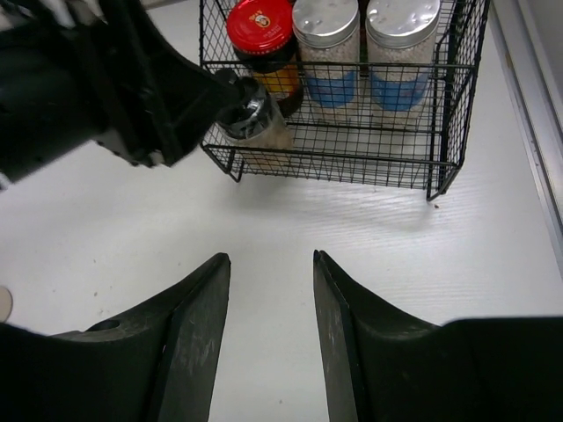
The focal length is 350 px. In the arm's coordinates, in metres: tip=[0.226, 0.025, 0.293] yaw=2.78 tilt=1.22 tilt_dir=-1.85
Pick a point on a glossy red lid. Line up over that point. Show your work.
Glossy red lid: at (259, 24)
Spot straight below the gripper: (332, 306)
Offset right in the picture ≈ -0.037 m
Offset up in the picture ≈ 0.240 m
Picture right, in the arm's axes = (cos(yaw), sin(yaw)) = (cos(2.78), sin(2.78)) = (-0.935, 0.354)
Picture up, in the arm's axes = (-sin(yaw), cos(yaw)) = (-0.354, -0.935)
Move = offset right × picture right + offset up × picture up = -0.037 × (-0.935, 0.354) + 0.240 × (-0.354, -0.935) = (-0.050, -0.237) m
Target = tip + move = (0.226, 0.025) + (-0.050, -0.237) = (0.176, -0.212) m
Length of the move = √((-0.050)² + (-0.237)²) = 0.242 m
Lined up before the move (within 0.02 m)? 0.242 ≥ 0.02, so no
